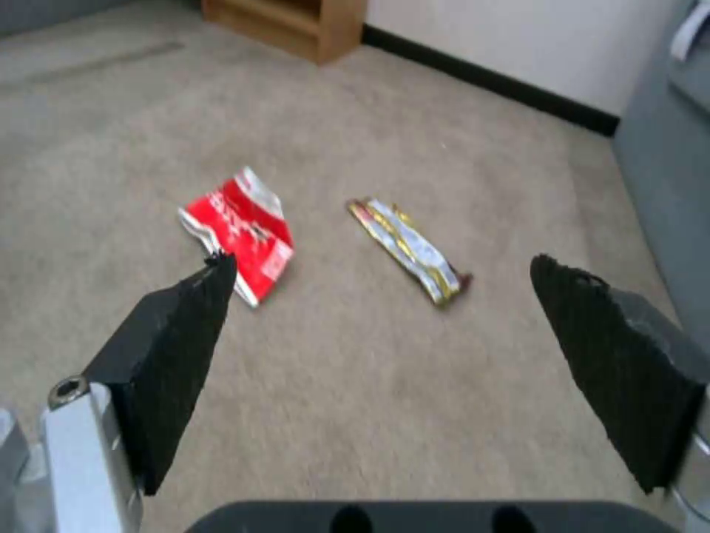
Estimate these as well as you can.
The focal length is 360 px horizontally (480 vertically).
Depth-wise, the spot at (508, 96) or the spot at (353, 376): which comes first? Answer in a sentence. The spot at (353, 376) is closer to the camera.
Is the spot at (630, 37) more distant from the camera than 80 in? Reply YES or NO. NO
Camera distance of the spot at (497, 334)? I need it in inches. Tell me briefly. Somewhere near 17.5 in.
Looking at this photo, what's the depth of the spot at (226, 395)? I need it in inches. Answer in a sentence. The camera is 12.9 in from the spot at (226, 395).
